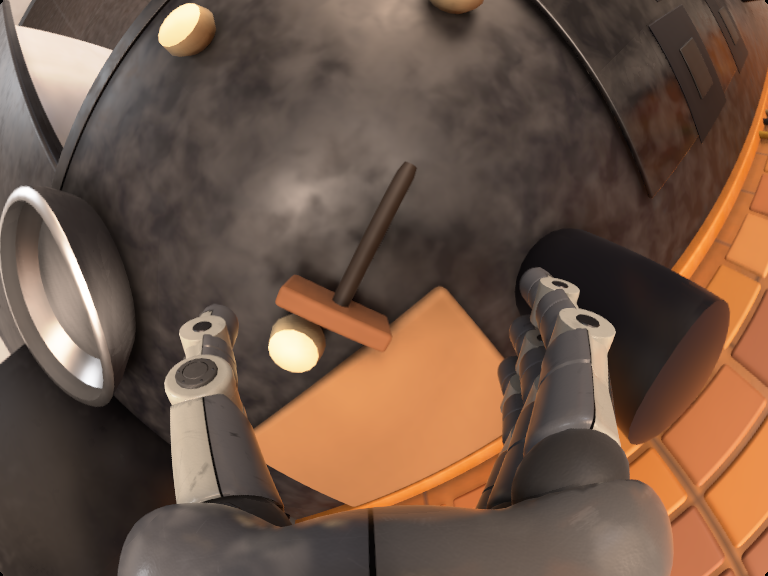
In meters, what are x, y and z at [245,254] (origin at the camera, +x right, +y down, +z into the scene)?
(-0.131, -0.032, 0.250)

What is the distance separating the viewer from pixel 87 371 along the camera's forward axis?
0.26m

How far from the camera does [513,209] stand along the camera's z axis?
243 mm

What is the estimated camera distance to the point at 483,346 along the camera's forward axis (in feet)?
0.91

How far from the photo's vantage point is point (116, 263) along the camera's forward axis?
226 mm

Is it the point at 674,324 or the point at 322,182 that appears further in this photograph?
the point at 322,182

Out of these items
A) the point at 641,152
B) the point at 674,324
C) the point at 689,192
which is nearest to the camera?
the point at 674,324

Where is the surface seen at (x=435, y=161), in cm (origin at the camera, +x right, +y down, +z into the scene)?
(4.4, -10.8, 22.6)

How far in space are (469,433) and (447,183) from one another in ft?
0.98

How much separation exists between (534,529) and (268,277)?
272 millimetres

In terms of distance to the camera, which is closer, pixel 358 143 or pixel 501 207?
pixel 358 143

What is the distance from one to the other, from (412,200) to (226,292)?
0.665ft

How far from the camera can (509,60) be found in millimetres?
188

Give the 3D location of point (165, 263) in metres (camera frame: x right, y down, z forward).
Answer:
(-0.236, -0.026, 0.248)

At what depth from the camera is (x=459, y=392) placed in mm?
298

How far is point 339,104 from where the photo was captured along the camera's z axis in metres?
0.20

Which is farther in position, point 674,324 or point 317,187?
point 317,187

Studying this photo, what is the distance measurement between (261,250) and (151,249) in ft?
0.46

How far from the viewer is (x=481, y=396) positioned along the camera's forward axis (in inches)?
11.92

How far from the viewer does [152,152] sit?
20.3 centimetres

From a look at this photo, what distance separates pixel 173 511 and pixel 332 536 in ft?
0.10

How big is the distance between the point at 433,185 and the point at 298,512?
625mm

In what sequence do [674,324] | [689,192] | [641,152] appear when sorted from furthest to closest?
[689,192] → [641,152] → [674,324]
